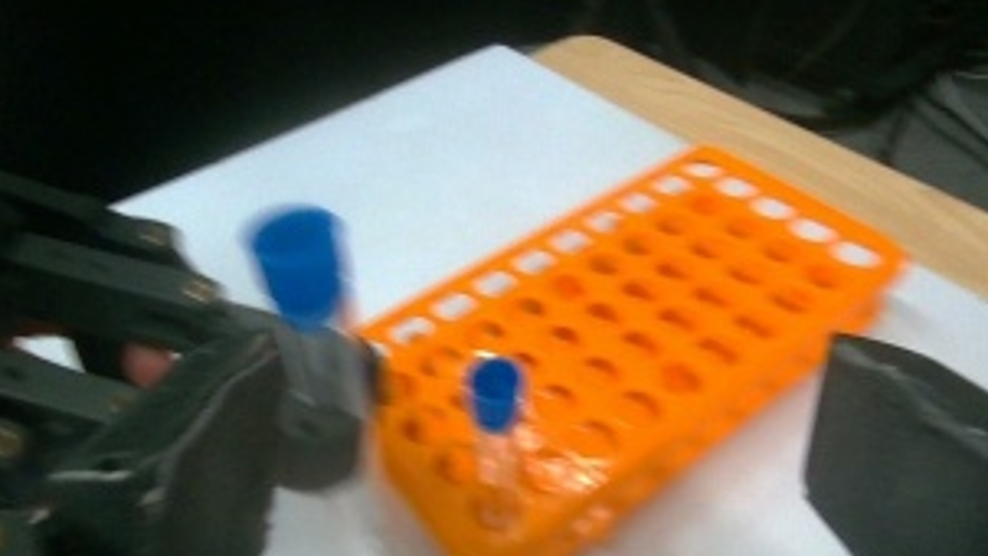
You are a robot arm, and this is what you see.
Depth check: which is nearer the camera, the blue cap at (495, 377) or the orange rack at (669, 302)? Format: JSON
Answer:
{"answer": "blue cap"}
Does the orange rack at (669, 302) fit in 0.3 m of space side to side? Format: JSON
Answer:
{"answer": true}
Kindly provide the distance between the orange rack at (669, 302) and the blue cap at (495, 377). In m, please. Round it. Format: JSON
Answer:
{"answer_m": 0.14}
